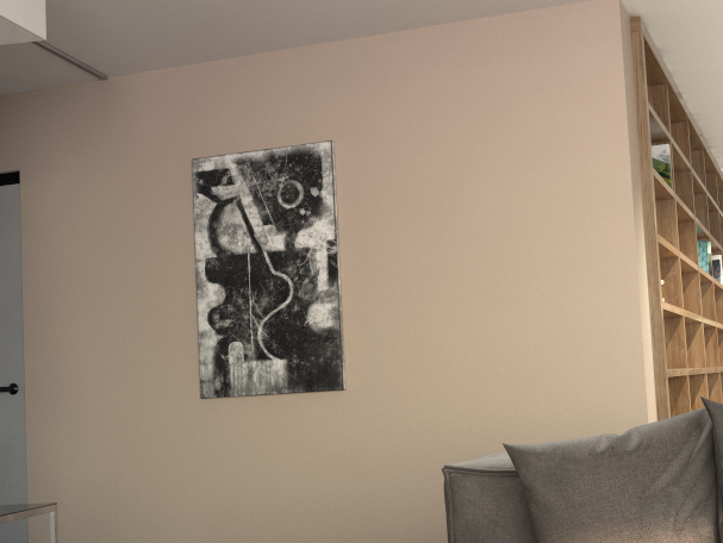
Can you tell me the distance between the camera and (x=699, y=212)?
7.23 m

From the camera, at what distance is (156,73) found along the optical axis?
5475 millimetres

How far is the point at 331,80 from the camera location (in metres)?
5.06

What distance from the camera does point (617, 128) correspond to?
4.45 meters

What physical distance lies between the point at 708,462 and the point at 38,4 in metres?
2.86

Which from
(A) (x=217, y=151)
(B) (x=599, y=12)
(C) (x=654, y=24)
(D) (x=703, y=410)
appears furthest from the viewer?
(A) (x=217, y=151)

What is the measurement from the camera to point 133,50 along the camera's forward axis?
5174 mm

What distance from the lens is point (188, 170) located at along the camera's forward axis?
5352 millimetres

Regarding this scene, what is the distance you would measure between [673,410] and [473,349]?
1.45m

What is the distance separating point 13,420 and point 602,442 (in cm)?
441

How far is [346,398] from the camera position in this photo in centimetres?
489

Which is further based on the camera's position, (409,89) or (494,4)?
(409,89)

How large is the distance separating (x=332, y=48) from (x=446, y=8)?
66 centimetres

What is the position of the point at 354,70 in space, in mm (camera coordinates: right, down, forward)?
(-26, -942, 5014)

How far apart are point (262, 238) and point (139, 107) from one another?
3.25 feet

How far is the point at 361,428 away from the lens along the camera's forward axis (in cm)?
485

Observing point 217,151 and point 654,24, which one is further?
point 217,151

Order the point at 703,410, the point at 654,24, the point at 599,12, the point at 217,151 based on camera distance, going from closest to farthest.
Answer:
the point at 703,410 < the point at 599,12 < the point at 654,24 < the point at 217,151

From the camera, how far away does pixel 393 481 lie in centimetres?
476

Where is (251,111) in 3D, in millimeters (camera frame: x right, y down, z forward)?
(-515, -772, 5227)

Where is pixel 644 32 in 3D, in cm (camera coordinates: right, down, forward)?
(133, -113, 483)

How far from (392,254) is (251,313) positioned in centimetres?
75

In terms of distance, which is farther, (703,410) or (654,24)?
(654,24)
